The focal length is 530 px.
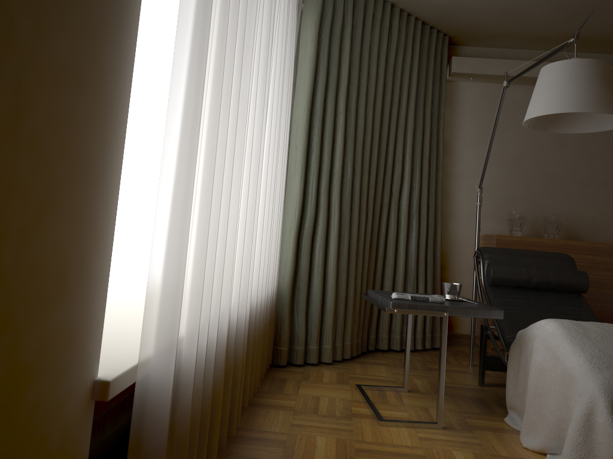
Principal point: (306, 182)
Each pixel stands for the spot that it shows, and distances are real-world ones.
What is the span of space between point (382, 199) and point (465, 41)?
1.61 m

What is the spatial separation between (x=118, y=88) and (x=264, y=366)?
201cm

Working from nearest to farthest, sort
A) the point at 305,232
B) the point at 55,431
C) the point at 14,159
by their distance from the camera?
the point at 14,159, the point at 55,431, the point at 305,232

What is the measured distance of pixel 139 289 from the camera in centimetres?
236

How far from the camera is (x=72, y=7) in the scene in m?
0.82

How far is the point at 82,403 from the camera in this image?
0.95m

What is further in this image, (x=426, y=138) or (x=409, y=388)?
(x=426, y=138)

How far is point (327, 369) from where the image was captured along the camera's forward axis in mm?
3128

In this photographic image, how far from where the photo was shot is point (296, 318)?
3.17 meters

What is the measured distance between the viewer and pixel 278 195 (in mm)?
2755

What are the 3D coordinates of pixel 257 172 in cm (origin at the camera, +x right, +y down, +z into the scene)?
(-18, -4, 199)

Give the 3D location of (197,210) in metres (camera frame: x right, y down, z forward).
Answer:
(-0.26, 0.07, 1.28)

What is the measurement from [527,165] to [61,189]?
414 cm

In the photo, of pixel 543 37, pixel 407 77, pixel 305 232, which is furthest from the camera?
pixel 543 37

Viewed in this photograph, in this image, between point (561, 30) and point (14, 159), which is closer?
point (14, 159)

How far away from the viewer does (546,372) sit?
2.10m

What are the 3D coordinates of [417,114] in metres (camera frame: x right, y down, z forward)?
(0.84, -0.51, 4.01)

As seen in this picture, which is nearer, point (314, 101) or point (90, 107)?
point (90, 107)

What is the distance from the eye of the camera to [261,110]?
2016 millimetres

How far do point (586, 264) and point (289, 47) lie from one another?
2663 millimetres

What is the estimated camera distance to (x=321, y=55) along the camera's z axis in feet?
10.8

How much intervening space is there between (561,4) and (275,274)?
2650mm

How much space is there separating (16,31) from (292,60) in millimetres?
2439
